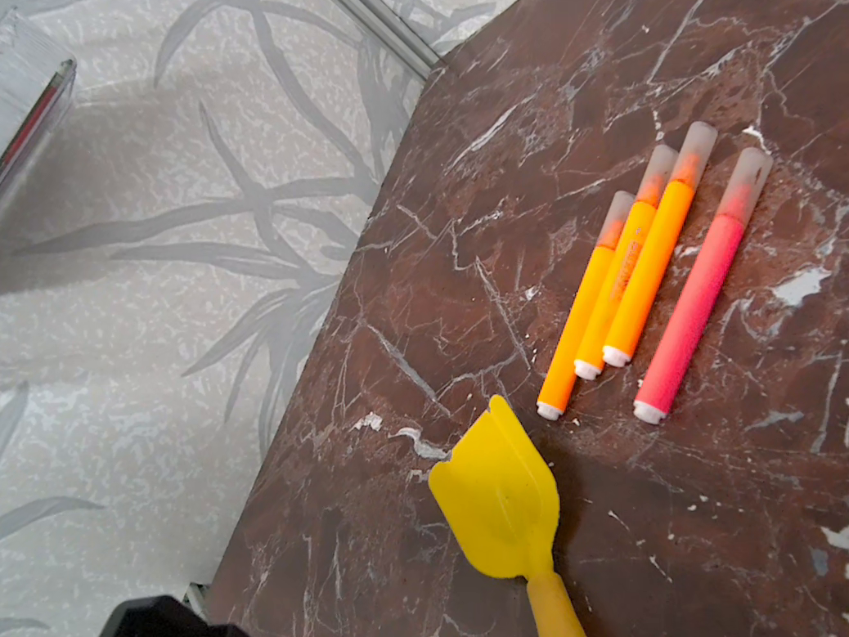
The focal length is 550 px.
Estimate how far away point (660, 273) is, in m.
0.29
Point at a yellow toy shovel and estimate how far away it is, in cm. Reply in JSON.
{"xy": [491, 486], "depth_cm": 31.5}
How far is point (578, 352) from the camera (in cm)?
30.2
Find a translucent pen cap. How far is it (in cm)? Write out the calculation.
Location: (753, 166)
Opposite edges: (731, 216), (760, 151)
Span in pixels = sqrt((760 - 731)**2 + (216 - 151)**2) = 71 px
Real span ~ 3.3 cm
Depth = focal length * real span / span in pixels = 550 * 3.3 / 71 = 25.6 cm
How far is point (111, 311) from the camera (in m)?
0.62
